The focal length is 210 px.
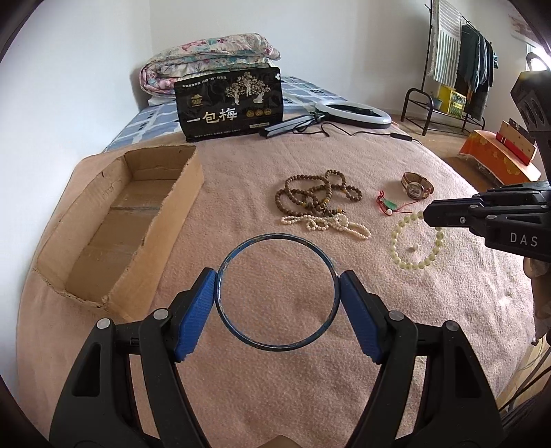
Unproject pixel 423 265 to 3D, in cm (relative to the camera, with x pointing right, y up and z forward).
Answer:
(18.1, -5.9, 21.2)

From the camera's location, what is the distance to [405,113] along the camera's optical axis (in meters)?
1.741

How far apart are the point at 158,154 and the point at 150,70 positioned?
0.858 m

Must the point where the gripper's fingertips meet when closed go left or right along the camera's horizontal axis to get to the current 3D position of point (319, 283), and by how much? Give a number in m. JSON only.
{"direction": "right", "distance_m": 0.043}

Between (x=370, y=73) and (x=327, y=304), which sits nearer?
(x=327, y=304)

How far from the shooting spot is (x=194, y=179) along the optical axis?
278 millimetres

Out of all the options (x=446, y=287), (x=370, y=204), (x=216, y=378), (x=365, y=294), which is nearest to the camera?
(x=365, y=294)

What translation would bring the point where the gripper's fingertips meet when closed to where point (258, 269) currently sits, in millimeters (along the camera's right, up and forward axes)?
(-18, -19, 86)

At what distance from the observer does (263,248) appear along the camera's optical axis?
23.5 centimetres

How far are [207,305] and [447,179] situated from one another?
50.3 cm

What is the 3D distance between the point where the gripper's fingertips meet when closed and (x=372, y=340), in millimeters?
76

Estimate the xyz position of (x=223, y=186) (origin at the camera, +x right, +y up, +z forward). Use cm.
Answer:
(-8.2, 4.8, 32.0)

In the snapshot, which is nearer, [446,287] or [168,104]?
[446,287]

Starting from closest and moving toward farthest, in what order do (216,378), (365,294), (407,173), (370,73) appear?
1. (365,294)
2. (216,378)
3. (407,173)
4. (370,73)

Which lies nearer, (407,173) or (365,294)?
(365,294)

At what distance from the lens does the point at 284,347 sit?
0.311ft

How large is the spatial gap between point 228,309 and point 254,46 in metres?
1.126

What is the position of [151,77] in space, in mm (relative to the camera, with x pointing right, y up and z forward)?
(-622, 694, 751)

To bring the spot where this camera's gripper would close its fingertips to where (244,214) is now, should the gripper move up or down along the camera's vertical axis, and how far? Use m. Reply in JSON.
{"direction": "up", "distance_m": 0.039}

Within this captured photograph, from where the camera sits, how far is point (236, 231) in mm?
255

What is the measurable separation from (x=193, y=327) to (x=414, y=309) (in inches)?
8.30

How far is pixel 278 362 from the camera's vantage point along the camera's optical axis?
0.488ft

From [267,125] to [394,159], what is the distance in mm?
296

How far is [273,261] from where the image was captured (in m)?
0.223

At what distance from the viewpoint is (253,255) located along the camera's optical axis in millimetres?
227

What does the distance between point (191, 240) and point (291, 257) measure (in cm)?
12.1

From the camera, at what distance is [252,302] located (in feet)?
0.621
